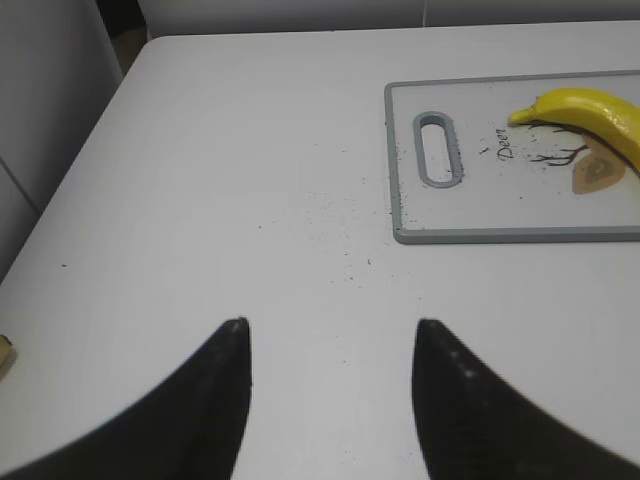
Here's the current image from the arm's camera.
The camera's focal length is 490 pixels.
> How far sideways must you move the gripper to be aligned with the cutting board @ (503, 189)? Reply in plain English.
0.16 m right or so.
> How should the TCP move, along its own three axes, to reach the plastic banana @ (592, 110)? Reply in plain English.
It's 0.24 m right, 0.01 m up and 0.36 m forward.
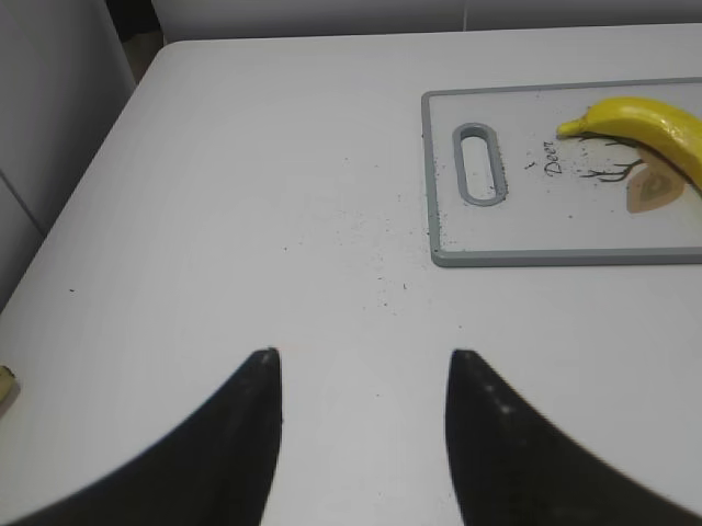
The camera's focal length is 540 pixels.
> How far sideways must you move the gripper to be aligned with the cutting board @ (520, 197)? Reply in plain English.
0.13 m right or so.
> How should the TCP move, along its own three axes, to reach the plastic banana @ (654, 123)? Reply in plain English.
It's 0.25 m right, 0.01 m up and 0.36 m forward.
